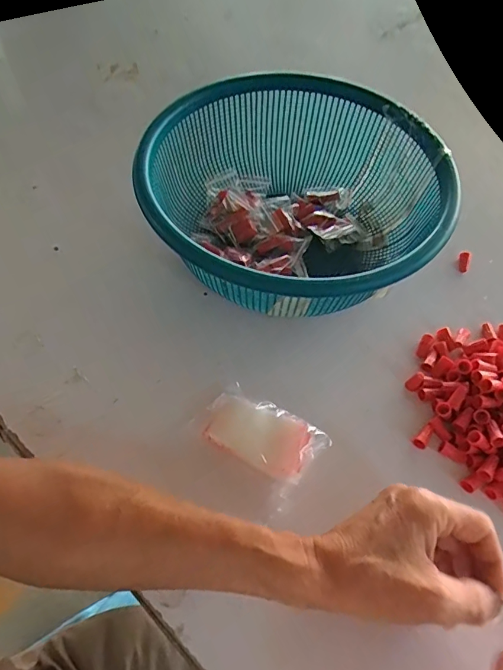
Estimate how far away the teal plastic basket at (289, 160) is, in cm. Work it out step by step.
Edges: (132, 190), (460, 190)
Actual size ≈ 32.7 cm
Size in pixels = 460 - 132 = 328 px
Focal length ≈ 450 px
Distance = focal length · actual size / size in pixels = 450 · 32.7 / 328 = 44.9 cm
